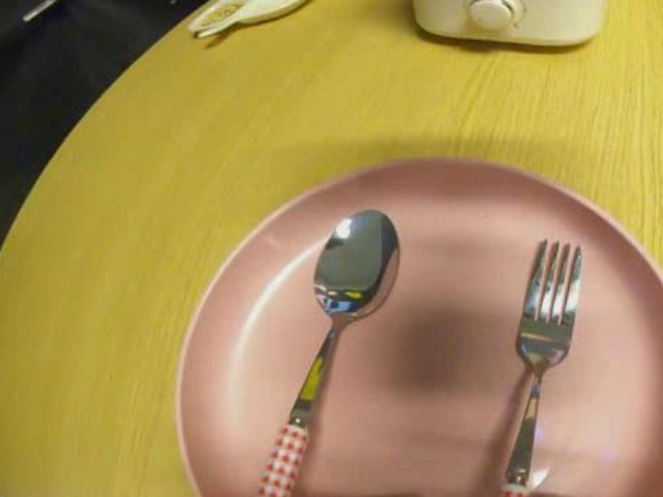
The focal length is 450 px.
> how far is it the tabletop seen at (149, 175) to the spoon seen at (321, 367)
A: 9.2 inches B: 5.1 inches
A
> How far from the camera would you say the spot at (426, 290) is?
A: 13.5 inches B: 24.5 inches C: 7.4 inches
C
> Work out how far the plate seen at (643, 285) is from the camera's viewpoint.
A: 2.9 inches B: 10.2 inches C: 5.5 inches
C
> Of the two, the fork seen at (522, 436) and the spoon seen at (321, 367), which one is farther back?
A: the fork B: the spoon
B
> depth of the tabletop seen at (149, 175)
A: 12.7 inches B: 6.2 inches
A
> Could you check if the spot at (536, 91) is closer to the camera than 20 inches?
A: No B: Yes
B
